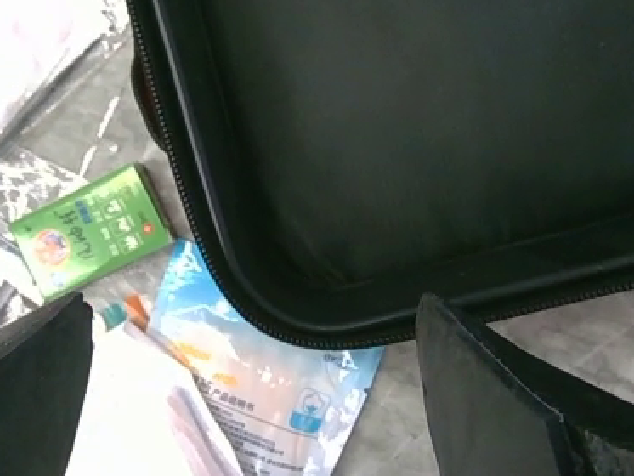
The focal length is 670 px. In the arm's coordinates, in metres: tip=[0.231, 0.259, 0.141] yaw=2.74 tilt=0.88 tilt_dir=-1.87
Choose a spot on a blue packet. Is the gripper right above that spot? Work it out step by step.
Blue packet: at (284, 402)
Going straight down, the gripper lands at: (287, 284)
Offset right in the picture ≈ -0.006 m
Offset up in the picture ≈ -0.052 m
Picture right, in the arm's axes = (cos(yaw), sin(yaw)) = (cos(2.74), sin(2.74)) = (-0.920, 0.391)
Picture up, in the arm's axes = (-sin(yaw), cos(yaw)) = (-0.391, -0.920)
Move = offset right × picture right + offset up × picture up = -0.006 × (-0.920, 0.391) + (-0.052) × (-0.391, -0.920) = (0.026, 0.045) m
Goal = tip + move = (0.231, 0.259) + (0.026, 0.045) = (0.257, 0.304) m
Distance to move = √(0.026² + 0.045²) = 0.052 m
Lined up (within 0.02 m)? 0.052 ≥ 0.02, so no
